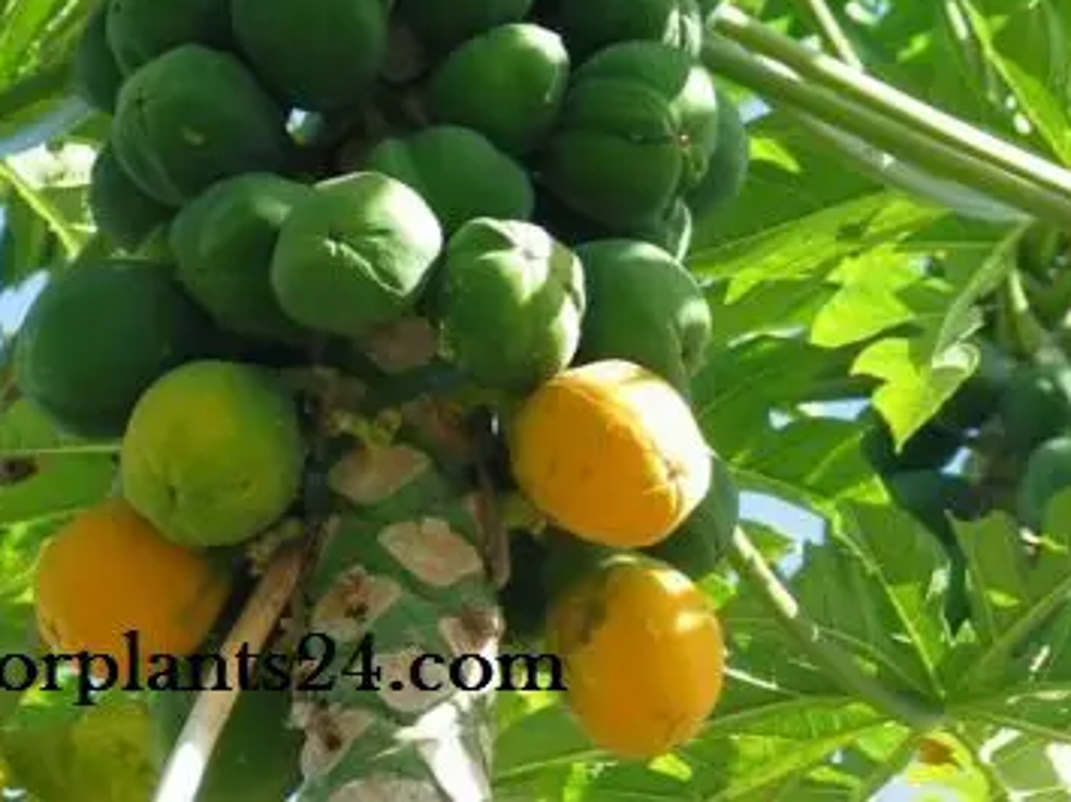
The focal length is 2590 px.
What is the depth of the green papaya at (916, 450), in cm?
442.2
